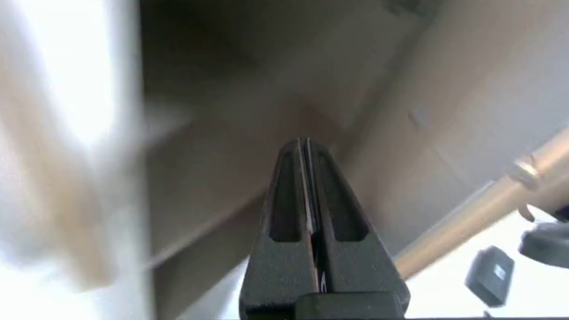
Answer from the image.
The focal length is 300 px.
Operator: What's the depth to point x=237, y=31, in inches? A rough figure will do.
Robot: around 23 inches
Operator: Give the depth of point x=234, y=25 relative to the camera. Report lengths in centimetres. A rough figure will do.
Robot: around 57 centimetres
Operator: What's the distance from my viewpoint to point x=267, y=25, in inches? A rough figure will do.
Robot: around 21 inches
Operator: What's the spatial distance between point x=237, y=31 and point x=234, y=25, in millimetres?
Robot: around 12 millimetres
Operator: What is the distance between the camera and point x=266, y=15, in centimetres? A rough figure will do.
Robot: around 51 centimetres
